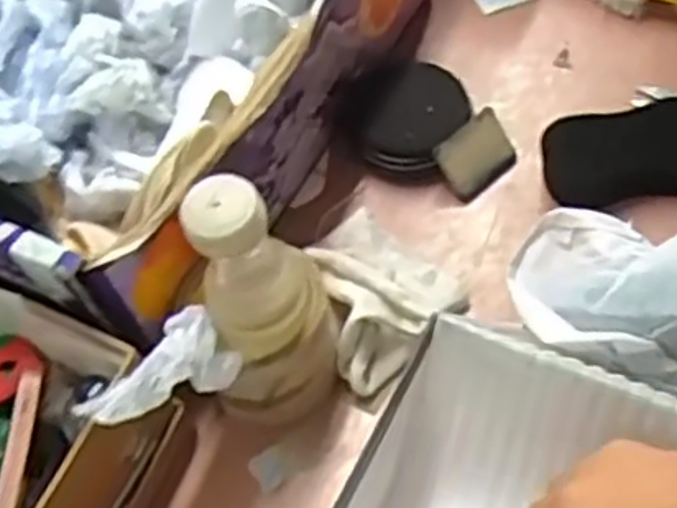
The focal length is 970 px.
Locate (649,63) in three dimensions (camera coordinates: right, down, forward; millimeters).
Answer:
(243, -149, 730)

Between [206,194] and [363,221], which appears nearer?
[206,194]

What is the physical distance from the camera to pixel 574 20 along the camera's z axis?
76.6cm

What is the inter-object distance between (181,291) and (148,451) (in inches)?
3.71

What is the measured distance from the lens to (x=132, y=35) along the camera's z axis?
2.041 feet

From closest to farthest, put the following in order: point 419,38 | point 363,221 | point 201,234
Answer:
point 201,234, point 363,221, point 419,38

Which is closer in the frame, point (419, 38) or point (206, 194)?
point (206, 194)

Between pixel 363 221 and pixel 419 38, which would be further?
pixel 419 38

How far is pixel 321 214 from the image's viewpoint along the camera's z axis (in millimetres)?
706

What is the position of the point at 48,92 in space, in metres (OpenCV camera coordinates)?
(-0.172, -0.098, 0.607)

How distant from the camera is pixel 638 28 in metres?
0.751

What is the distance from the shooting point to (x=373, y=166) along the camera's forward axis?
2.316 feet

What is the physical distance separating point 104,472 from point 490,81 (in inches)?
15.55

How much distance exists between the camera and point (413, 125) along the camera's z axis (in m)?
0.692

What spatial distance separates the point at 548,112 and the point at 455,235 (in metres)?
0.125

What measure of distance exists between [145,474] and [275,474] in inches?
3.01

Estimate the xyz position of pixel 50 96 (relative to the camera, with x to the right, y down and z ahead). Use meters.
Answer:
(-0.171, -0.095, 0.606)

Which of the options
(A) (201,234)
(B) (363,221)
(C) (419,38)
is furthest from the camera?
(C) (419,38)

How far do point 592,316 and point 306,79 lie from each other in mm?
246

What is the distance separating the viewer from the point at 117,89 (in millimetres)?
594

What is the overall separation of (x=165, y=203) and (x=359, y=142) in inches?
7.51

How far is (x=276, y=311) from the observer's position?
21.93 inches

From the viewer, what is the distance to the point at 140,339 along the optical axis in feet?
1.903
